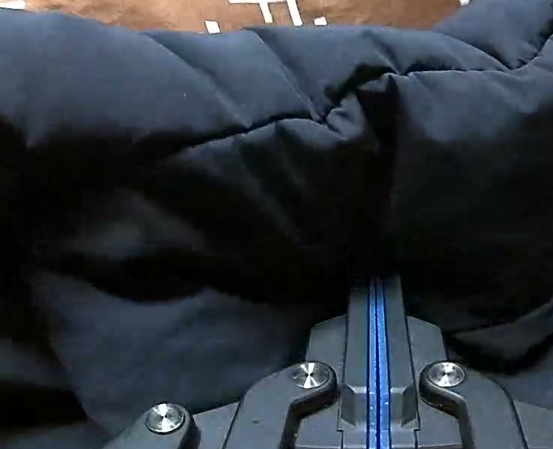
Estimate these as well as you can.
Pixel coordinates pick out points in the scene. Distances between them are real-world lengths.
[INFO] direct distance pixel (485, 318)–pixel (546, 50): 7.7 cm
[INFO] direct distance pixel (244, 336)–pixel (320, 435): 3.7 cm
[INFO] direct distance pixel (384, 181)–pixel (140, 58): 6.0 cm
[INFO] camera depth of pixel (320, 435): 7.2 cm
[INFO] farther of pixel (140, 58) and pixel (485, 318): pixel (485, 318)
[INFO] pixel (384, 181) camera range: 10.3 cm
